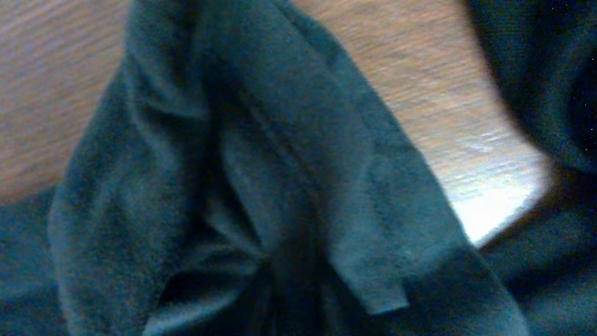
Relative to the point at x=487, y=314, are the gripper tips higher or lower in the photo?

higher

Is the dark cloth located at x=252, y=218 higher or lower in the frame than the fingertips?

higher

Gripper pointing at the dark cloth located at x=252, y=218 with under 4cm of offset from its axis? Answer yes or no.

yes

